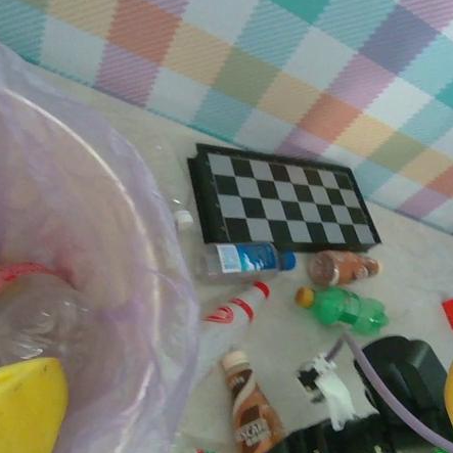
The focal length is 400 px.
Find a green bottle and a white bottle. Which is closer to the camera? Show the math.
Green bottle: at (333, 305), depth ≈ 61.2 cm
White bottle: at (224, 327), depth ≈ 49.8 cm
Comparison: 49.8 < 61.2
Closer: white bottle
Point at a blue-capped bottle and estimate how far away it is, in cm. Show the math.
Pixel: (227, 262)
Opposite edges: (246, 244), (247, 280)
Span in pixels = √((247 - 246)² + (280 - 244)²) = 36 px
Actual span ≈ 5.4 cm
Depth = focal length × actual span / span in pixels = 400 × 5.4 / 36 = 60.0 cm
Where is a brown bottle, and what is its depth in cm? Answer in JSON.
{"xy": [259, 429], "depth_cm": 45.4}
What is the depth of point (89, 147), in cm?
23.0
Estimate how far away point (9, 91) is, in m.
0.218
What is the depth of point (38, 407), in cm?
8.2
